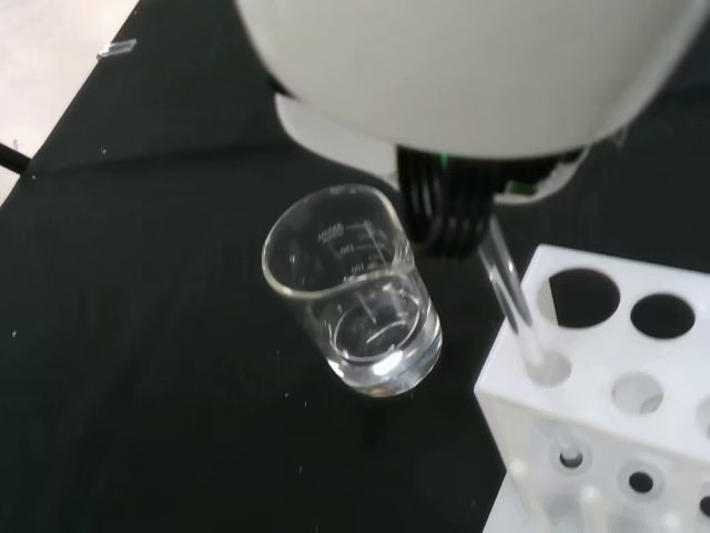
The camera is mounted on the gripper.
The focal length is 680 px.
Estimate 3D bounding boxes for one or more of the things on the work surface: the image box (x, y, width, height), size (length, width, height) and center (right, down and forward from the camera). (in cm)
1. glass beaker: [262, 185, 180, 211]; [6.6, 6.5, 9.6]; [0.3, 1.6, 34.8] cm

